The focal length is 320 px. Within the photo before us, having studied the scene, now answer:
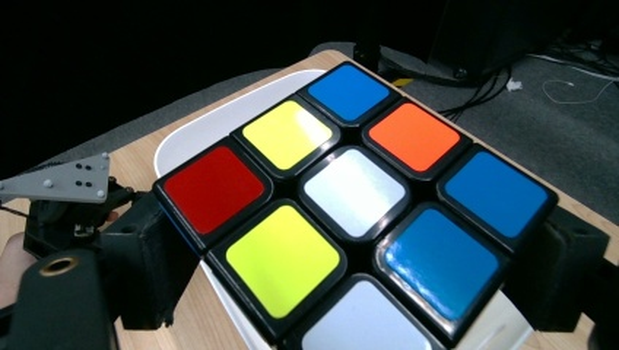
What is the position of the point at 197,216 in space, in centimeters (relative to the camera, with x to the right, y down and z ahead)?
(-2.3, 0.9, 6.7)

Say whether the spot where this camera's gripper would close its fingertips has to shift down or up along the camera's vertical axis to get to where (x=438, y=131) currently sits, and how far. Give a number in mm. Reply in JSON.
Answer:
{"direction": "up", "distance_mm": 17}

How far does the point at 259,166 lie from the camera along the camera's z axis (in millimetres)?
73

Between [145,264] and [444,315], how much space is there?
0.06 meters

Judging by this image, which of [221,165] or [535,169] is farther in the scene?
[535,169]

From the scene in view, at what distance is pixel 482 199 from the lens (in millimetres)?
68

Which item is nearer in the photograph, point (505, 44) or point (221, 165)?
point (221, 165)

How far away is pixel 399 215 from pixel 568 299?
43mm

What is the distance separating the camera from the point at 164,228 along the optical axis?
0.07 meters

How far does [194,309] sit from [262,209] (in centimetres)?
30.2

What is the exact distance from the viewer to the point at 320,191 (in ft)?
0.23

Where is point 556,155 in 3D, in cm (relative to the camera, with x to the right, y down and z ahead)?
(95.8, -7.5, 121.5)

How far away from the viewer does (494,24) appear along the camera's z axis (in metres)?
1.21

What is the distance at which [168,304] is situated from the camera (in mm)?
76

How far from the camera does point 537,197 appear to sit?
0.07m

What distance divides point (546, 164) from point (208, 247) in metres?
1.46

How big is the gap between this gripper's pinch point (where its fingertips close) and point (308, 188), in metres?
0.04

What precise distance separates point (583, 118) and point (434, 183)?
1.70 metres

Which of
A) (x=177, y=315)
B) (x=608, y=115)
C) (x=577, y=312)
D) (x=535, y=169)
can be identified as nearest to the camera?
(x=577, y=312)

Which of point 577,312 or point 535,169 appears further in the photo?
point 535,169

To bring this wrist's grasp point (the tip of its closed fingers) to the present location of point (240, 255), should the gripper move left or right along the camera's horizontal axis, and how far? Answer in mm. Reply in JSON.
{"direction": "left", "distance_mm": 22}

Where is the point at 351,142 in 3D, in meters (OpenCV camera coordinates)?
(0.011, -0.008, 0.080)

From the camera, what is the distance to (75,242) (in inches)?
11.05

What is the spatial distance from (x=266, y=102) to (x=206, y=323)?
0.22m

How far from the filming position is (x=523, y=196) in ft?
0.22

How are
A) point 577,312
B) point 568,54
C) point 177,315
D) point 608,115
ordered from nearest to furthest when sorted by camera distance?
point 577,312 < point 177,315 < point 608,115 < point 568,54

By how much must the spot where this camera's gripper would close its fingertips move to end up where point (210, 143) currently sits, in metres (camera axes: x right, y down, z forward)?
(-0.100, -0.035, 0.182)
